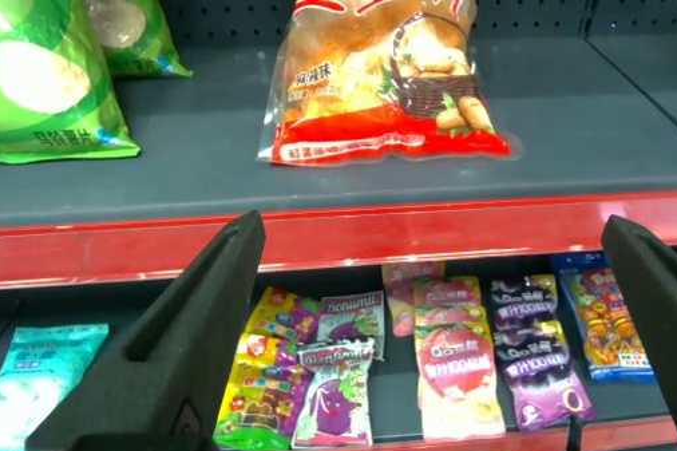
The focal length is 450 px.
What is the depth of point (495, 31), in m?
0.518
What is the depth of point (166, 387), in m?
0.072
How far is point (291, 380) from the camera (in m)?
0.642
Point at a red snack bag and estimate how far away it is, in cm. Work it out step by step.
Pixel: (375, 94)
Edges: (273, 82), (475, 82)
Size in pixels = 475 - 273 = 202 px
Actual size ≈ 15.1 cm
Depth = focal length · actual size / size in pixels = 450 · 15.1 / 202 = 33.6 cm
